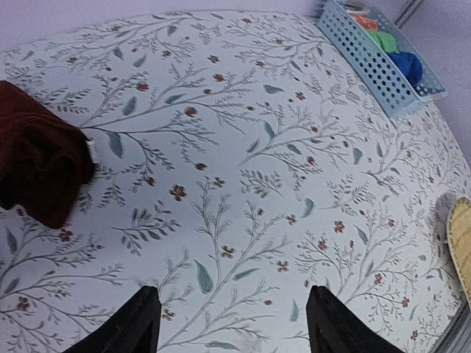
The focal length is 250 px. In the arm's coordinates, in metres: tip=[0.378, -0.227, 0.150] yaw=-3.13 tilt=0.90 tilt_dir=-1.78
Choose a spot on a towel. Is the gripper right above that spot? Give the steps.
Towel: pixel (46, 163)
Going straight down, the gripper lands at: (193, 287)
Gap right in the picture ≈ -0.153 m
Gap up in the picture ≈ 0.095 m
Picture right, in the arm's axes = (cos(yaw), sin(yaw)) = (cos(-3.13), sin(-3.13)) = (-1.000, -0.012)
Picture up, in the arm's axes = (-sin(yaw), cos(yaw)) = (0.012, -1.000)
Move = gap right × picture right + gap up × picture up = -0.153 × (-1.000, -0.012) + 0.095 × (0.012, -1.000) = (0.154, -0.093) m
New position = tip + move = (0.378, -0.227) + (0.154, -0.093) = (0.532, -0.320) m
Distance to move = √(0.154² + (-0.093)²) = 0.180 m
Lined up (within 0.02 m)? 0.180 ≥ 0.02, so no
